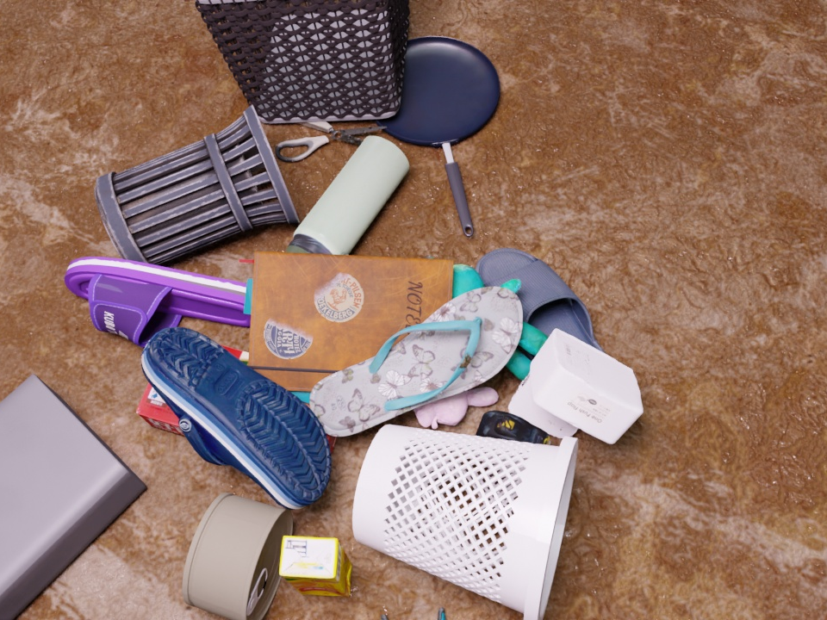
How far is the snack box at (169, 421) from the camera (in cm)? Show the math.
Opposite edges: (143, 420), (336, 439)
True size ≈ 23.6 cm
Size in the image = √((336 − 143)² + (439 − 420)²) = 194 px
Focal length ≈ 790 px
Distance from the camera = focal length × true size / size in the image = 790 × 23.6 / 194 = 96.1 cm
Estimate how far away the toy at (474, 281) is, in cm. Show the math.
Opposite edges: (453, 266), (541, 347)
True size ≈ 14.3 cm
Size in the image = √((541 − 453)² + (347 − 266)²) = 120 px
Distance from the camera = focal length × true size / size in the image = 790 × 14.3 / 120 = 94.1 cm
